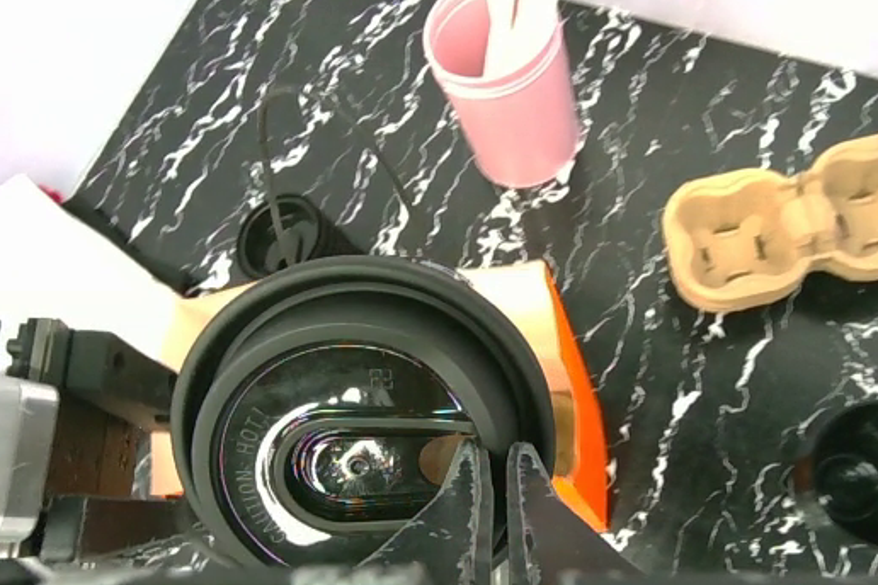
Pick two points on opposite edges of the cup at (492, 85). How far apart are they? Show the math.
Real size ≈ 9.9 cm
Endpoints: (453, 104), (566, 51)
Apparent size = √((566 - 453)² + (104 - 51)²) = 125 px
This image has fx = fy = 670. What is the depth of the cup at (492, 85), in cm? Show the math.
Depth = focal length × real size / apparent size = 670 × 9.9 / 125 = 53.1 cm
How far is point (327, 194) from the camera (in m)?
0.688
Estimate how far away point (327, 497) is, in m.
0.149
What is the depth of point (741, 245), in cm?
55.6
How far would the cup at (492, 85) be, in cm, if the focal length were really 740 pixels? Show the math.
Depth = focal length × real size / apparent size = 740 × 9.9 / 125 = 58.6 cm
